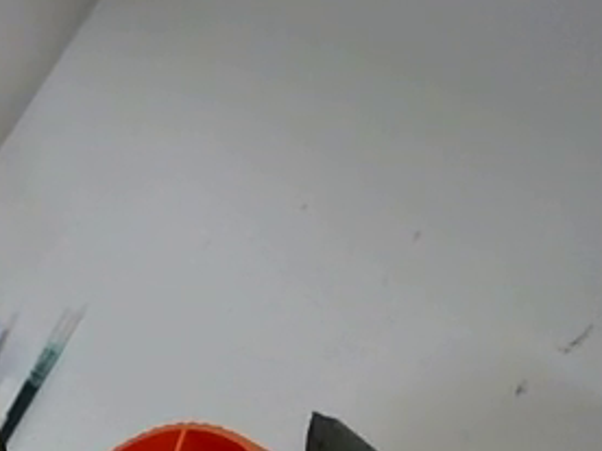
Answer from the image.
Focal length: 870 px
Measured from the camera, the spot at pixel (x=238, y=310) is 41.7 cm away.
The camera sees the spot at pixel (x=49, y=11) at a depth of 100.0 cm.
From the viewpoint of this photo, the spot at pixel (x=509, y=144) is 34.2 cm away.
